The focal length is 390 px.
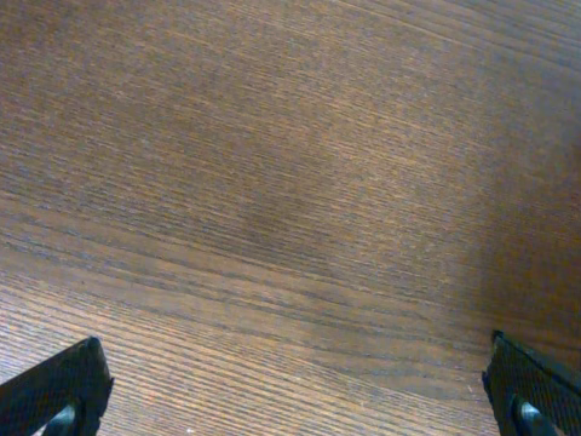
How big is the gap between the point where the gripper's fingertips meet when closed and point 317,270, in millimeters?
75

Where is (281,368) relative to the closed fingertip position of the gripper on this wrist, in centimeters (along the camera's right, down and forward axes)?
(-0.5, 2.7, 6.4)

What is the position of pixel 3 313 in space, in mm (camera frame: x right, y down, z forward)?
(-115, 38, 158)

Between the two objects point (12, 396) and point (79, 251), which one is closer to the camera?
point (12, 396)

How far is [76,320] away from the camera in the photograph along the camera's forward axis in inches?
6.26

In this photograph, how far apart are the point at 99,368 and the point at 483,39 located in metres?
0.222

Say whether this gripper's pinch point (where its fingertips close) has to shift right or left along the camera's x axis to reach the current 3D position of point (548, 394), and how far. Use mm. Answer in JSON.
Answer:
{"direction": "right", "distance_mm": 47}

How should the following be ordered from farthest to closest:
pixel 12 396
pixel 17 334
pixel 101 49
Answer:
pixel 101 49
pixel 17 334
pixel 12 396

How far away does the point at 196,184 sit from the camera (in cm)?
17.4

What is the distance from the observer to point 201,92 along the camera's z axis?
0.185 m

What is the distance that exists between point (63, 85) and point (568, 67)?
25.1 centimetres

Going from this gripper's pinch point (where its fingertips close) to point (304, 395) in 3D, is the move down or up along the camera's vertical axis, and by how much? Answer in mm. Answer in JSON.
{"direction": "down", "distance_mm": 37}

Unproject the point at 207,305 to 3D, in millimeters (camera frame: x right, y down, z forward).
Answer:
(-34, 36, 163)

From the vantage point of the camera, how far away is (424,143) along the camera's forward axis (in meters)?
0.185

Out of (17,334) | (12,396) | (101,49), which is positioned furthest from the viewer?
(101,49)

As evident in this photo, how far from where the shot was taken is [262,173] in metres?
0.177

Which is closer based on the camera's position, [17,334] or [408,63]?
[17,334]

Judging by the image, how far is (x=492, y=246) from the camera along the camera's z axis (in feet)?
0.574

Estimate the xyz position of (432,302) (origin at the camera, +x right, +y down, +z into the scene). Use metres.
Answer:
(0.062, 0.036, 0.168)

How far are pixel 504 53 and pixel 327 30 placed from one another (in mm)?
93

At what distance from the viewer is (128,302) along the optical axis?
162 mm

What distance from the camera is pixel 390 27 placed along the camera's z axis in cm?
19.9

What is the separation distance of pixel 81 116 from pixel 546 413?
0.196 m

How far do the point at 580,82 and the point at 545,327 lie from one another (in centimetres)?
12.8

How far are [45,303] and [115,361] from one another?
0.037m

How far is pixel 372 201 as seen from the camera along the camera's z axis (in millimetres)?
177
